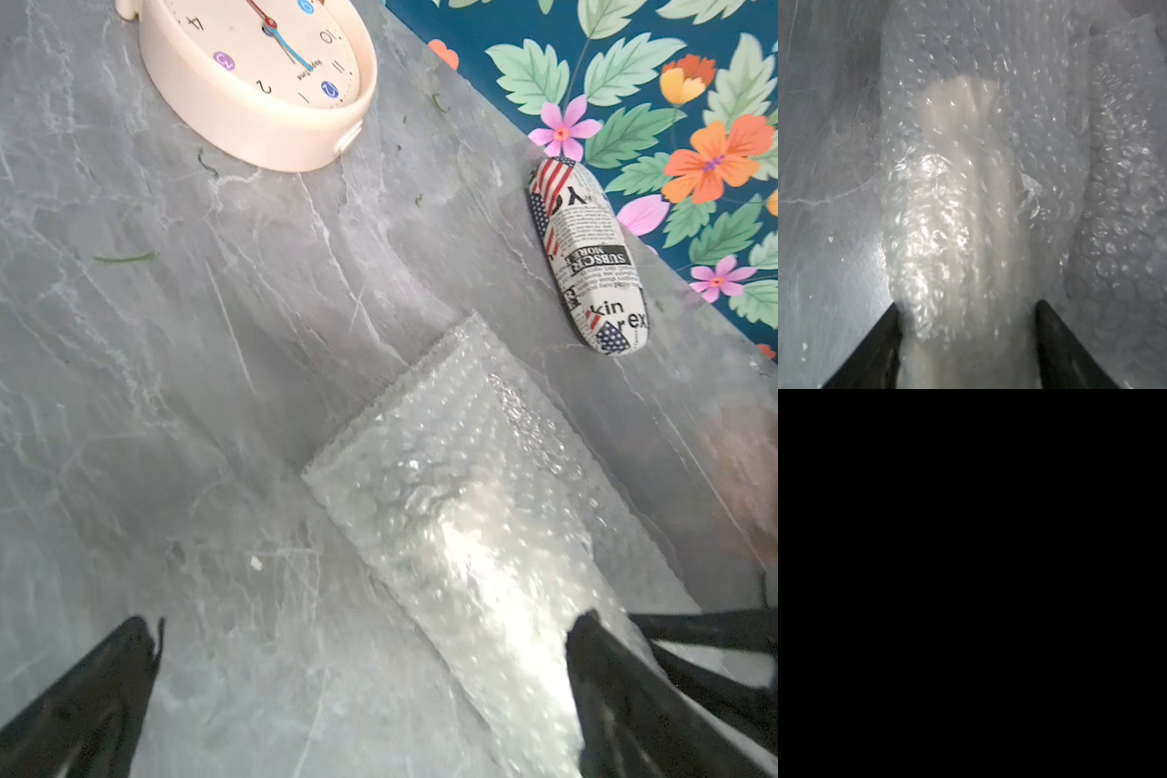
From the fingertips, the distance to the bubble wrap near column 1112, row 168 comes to 4 inches.
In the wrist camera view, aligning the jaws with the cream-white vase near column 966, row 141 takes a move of 0 inches to the right and 3 inches up.
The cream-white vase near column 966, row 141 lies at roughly 3 inches from the camera.
